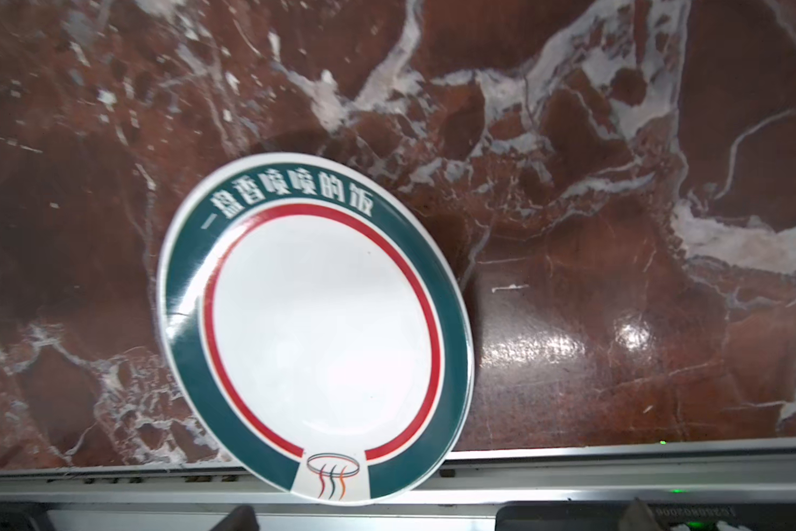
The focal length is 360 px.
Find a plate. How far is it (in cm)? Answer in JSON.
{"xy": [314, 326], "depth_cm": 20.8}
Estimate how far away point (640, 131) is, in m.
0.146
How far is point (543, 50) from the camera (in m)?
0.146
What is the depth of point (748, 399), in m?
0.164
